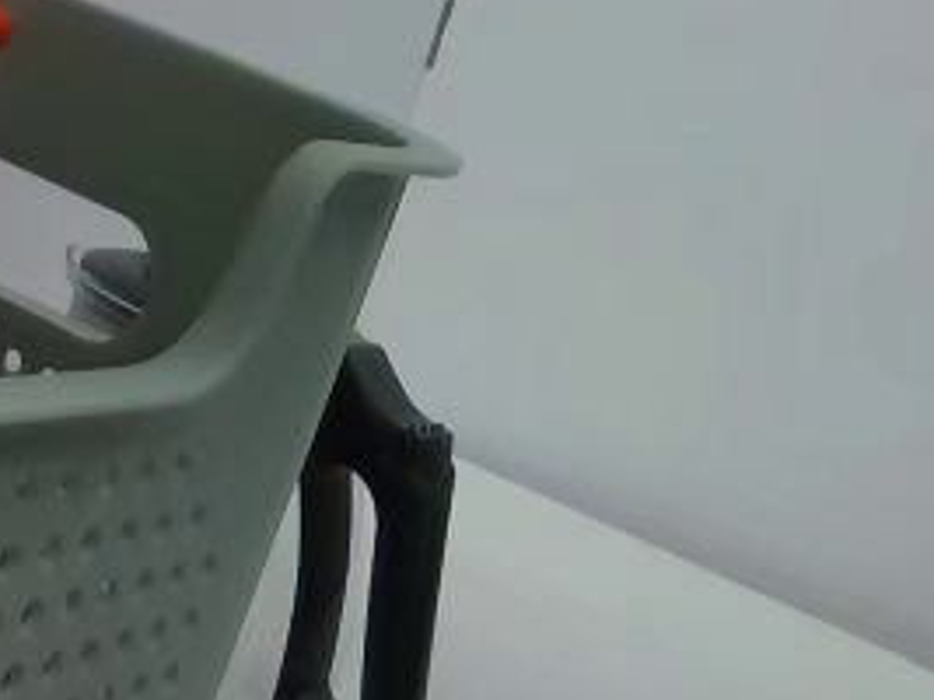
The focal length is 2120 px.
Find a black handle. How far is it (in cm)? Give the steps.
Location: (383, 442)
Endpoints: (298, 547), (444, 566)
Size in pixels = sqrt((444 - 298)^2 + (566 - 547)^2) = 147 px
Actual size: about 4.0 cm
Distance from the camera = focal length * actual size / size in pixels = 2120 * 4.0 / 147 = 57.7 cm
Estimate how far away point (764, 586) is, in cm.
94.8
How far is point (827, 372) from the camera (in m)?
0.928
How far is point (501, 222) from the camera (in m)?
0.984
